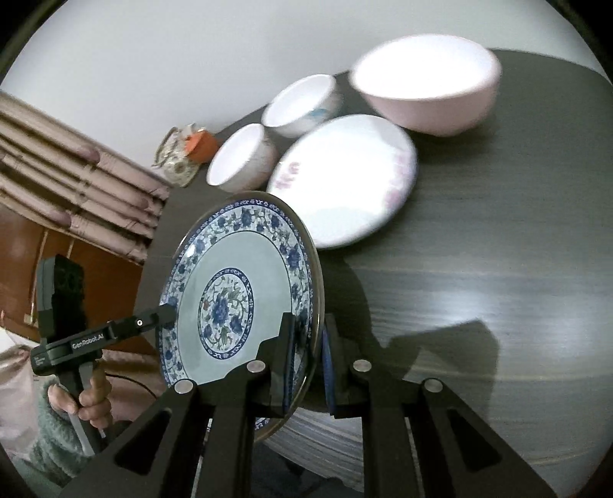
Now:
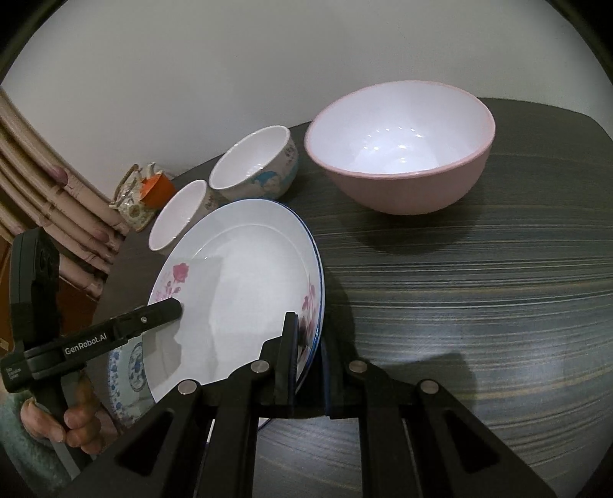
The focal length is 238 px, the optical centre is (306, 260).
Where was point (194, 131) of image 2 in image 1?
[233, 89]
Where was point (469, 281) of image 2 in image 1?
[499, 190]
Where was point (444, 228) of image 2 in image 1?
[475, 149]
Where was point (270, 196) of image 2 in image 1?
hidden
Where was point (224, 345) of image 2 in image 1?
hidden
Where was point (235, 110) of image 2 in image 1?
[273, 66]
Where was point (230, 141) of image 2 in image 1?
[269, 94]
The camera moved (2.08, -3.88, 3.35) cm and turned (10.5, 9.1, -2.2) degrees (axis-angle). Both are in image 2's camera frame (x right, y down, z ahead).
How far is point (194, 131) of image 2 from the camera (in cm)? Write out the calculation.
Same point in image 1: (233, 89)
Lens distortion: too large to triangulate
Estimated depth: about 41.6 cm
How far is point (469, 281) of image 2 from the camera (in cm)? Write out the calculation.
Same point in image 1: (499, 190)
Lens distortion: too large to triangulate
Estimated depth: about 14.2 cm
